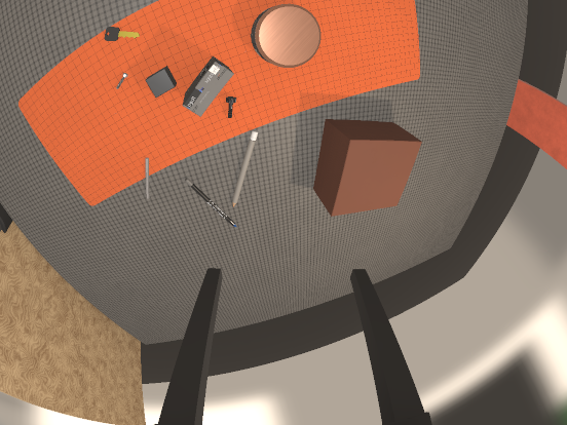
Operator: Could you figure out which of the block @ (161,81) and the pen @ (244,166) is farther away?
Robot: the pen
Operator: From the camera's point of view, is the spot at pixel (103,191) more than 200 mm away? Yes or no?
Robot: yes
Operator: how much further is the spot at pixel (466,54) than the box @ (206,86) from the cam
[millimetres]
Robot: 116 mm
Operator: Could you tell me how far apart the pen @ (244,166) and the block @ (161,81) really are in millimetres?
Robot: 181 mm
